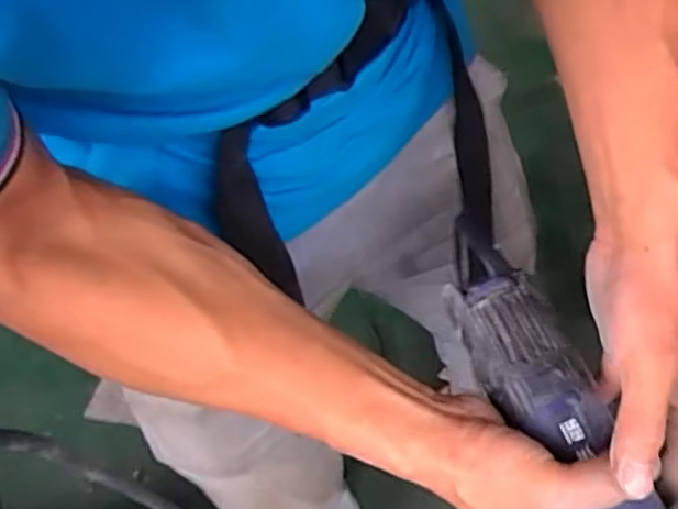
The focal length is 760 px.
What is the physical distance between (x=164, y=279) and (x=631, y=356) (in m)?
0.226

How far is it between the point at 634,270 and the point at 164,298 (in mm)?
225

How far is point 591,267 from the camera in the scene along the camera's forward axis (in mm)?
389

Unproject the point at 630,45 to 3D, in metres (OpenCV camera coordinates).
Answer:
(0.140, -0.100, 0.360)

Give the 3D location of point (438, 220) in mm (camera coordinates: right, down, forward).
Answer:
(92, -29, 685)

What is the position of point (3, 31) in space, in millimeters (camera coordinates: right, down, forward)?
(-104, -69, 278)

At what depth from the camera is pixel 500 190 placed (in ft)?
2.346

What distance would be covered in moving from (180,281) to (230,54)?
11.1cm

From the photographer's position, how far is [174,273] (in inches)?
15.48

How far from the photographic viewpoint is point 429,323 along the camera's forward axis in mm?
892

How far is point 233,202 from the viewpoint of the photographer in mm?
491

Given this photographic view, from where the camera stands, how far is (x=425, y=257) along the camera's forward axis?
2.326 feet

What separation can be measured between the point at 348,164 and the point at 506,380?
21.4cm

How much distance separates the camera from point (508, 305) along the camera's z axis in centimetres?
43.1

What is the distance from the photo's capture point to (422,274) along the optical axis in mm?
719

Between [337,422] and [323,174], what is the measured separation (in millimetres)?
214

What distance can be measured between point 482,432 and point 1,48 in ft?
0.855

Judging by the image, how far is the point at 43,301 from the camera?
1.224ft
